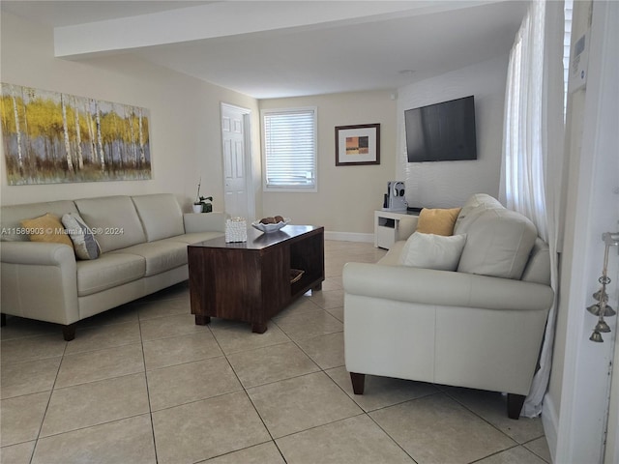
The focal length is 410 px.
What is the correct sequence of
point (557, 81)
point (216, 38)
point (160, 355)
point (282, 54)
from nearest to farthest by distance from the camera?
point (557, 81) → point (160, 355) → point (216, 38) → point (282, 54)

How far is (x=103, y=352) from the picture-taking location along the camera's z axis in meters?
2.65

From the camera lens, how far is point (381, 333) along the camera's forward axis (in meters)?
1.95

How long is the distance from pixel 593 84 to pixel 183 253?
10.7ft

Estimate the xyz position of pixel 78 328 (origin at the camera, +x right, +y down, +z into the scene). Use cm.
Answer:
(-170, 71, 306)

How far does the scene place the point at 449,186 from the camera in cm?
523

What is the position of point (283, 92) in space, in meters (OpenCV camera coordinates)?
(-0.39, -2.11, 6.25)

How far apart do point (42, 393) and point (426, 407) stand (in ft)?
6.42

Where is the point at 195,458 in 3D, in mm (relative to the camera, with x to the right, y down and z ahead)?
(-452, 902, 1649)

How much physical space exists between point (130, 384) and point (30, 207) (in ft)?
5.85

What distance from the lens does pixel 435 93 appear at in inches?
209

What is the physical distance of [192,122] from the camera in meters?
5.25

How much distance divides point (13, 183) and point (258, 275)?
2117 mm

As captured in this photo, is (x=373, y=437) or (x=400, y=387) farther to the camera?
(x=400, y=387)

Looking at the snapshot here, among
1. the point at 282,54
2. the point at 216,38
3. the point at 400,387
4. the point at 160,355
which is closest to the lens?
the point at 400,387

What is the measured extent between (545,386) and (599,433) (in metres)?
0.46

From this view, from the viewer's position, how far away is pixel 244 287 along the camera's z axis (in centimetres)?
289

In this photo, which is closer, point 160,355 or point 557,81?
point 557,81

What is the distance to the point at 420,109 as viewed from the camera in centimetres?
539

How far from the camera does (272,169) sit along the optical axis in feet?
23.1

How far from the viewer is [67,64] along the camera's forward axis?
3645mm

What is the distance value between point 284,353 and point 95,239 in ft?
6.02

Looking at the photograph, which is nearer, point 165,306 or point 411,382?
point 411,382
